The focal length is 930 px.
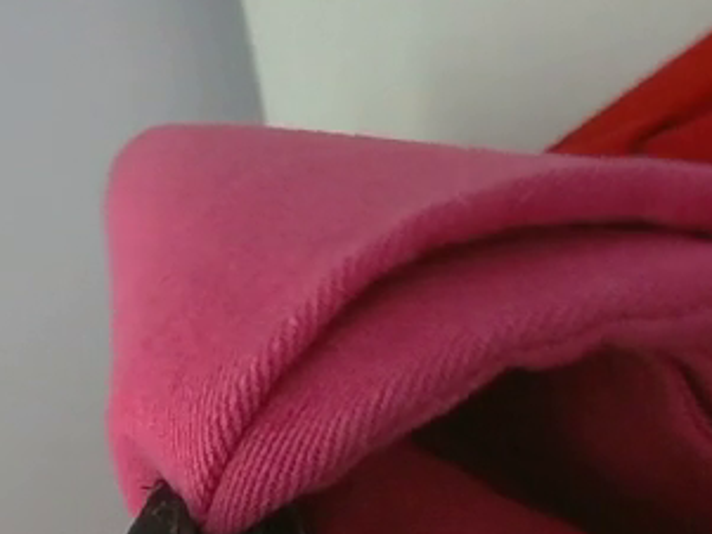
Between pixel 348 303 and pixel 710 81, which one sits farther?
pixel 710 81

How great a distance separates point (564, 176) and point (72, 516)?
1.473 ft

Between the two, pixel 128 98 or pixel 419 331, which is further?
pixel 128 98

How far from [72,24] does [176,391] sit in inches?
22.28

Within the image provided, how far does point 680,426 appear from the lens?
0.551 ft

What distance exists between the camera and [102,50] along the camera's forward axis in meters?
0.634

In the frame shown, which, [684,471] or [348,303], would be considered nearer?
[348,303]

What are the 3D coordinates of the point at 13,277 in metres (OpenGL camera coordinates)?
(-0.209, -0.005, -0.546)

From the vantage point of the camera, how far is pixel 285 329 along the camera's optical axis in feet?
0.378

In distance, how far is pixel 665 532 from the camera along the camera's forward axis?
179 millimetres

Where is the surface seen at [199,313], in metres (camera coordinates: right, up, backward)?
(-0.023, -0.007, -0.132)

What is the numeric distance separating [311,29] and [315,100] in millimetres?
39

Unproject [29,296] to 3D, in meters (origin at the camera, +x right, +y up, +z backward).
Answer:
(-0.199, -0.017, -0.547)

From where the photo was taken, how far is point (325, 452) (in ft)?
0.364

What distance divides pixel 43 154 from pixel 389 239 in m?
0.510

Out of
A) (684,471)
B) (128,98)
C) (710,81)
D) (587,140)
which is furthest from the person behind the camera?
(128,98)

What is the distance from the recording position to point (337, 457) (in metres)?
0.112

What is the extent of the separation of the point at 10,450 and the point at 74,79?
25.5 centimetres

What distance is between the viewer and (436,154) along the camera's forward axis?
155 mm

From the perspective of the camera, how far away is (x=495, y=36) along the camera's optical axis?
39.8cm

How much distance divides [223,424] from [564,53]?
28.7cm

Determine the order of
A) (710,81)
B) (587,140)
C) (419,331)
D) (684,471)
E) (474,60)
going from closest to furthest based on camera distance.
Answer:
1. (419,331)
2. (684,471)
3. (710,81)
4. (587,140)
5. (474,60)

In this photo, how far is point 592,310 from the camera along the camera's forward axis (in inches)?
5.06
